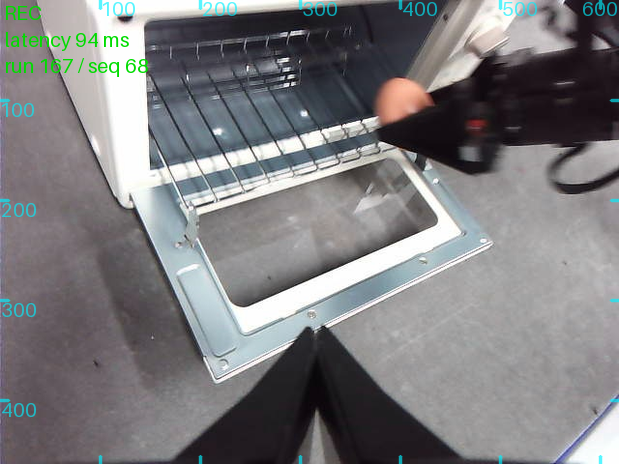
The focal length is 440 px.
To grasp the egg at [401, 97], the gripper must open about 39mm.
